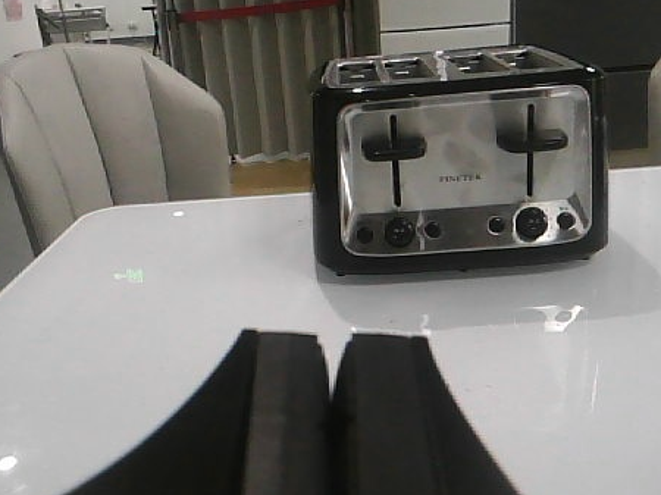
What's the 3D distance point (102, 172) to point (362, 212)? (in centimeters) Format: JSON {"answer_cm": 102.3}
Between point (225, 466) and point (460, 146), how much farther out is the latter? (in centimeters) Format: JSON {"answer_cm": 52.6}
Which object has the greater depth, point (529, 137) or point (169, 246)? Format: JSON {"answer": "point (169, 246)"}
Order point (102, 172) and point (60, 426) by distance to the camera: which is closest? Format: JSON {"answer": "point (60, 426)"}
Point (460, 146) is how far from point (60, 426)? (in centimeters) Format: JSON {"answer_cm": 37.4}
